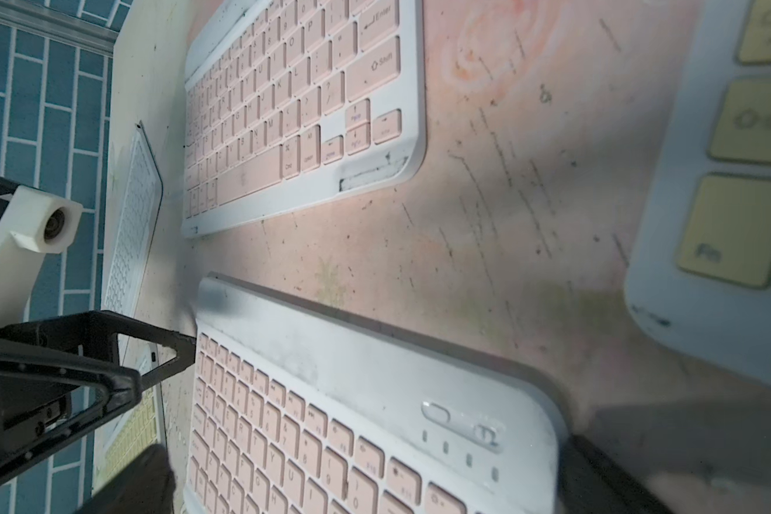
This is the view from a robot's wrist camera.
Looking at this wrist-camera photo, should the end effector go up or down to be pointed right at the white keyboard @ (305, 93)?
Up
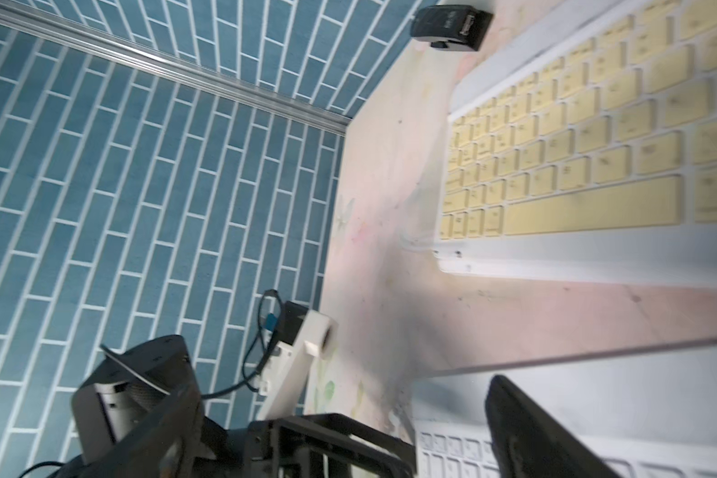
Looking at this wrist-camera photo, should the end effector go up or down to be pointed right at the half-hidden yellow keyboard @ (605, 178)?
Up
